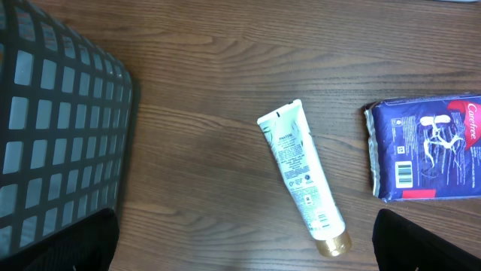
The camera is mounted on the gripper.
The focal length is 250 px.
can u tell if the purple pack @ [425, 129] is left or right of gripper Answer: right
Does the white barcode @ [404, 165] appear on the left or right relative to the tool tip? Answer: right
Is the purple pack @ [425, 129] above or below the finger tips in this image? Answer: above
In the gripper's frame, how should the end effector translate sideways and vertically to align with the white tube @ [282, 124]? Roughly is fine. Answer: right by 6 cm, then down by 7 cm
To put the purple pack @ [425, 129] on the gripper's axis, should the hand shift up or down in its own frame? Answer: down
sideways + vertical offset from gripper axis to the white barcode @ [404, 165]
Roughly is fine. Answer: right by 20 cm, then down by 9 cm
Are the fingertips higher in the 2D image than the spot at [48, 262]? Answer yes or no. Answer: yes
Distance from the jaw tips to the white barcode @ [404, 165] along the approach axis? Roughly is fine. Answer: about 18 cm
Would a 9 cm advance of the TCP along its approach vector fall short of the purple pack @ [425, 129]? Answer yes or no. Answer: yes
